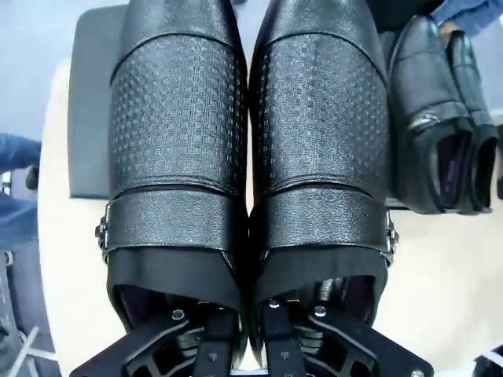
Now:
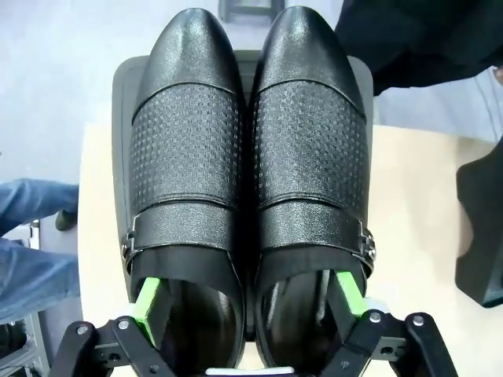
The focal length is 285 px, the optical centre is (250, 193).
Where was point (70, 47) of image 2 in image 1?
[49, 20]
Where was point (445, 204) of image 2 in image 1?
hidden
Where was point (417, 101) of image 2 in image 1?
hidden
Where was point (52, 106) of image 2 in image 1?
[29, 73]
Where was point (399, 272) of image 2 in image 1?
hidden
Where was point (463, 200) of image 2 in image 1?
hidden
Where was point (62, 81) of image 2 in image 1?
[40, 50]
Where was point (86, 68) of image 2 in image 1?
[62, 39]
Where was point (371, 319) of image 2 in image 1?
on the gripper
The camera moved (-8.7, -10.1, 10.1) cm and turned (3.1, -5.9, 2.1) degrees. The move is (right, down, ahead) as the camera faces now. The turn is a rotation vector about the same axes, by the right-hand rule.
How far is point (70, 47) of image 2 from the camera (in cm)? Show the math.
In image 1: (49, 20)
Lens distortion: too large to triangulate
Estimated depth ≈ 124.5 cm
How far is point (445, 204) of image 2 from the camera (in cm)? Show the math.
In image 1: hidden, so can't triangulate
Estimated depth ≈ 32.1 cm
